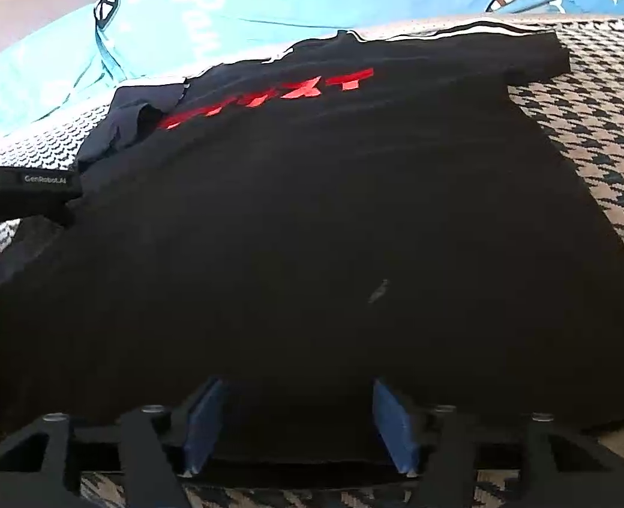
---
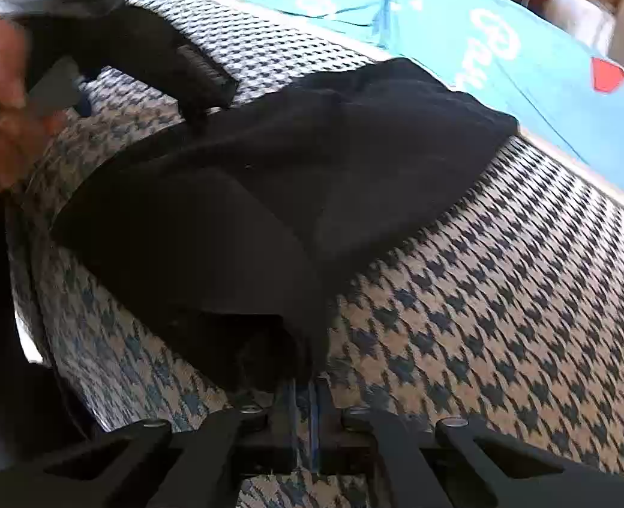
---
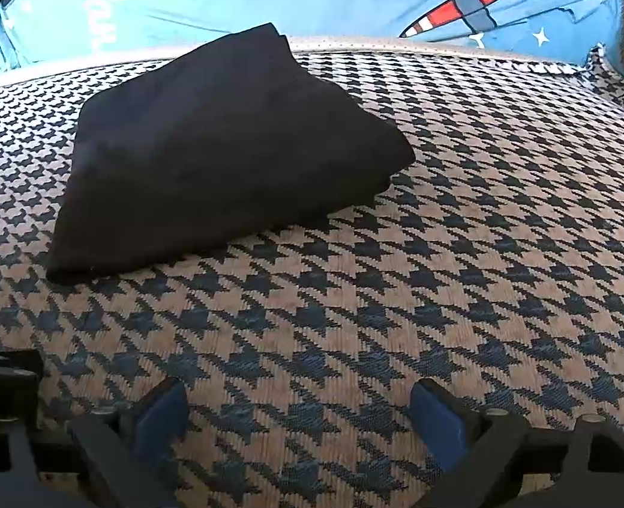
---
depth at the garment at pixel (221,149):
24.8 cm
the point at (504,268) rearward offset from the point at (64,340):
3.1 cm
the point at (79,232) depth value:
20.9 cm
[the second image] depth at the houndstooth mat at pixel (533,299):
29.4 cm
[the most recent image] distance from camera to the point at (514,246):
21.7 cm
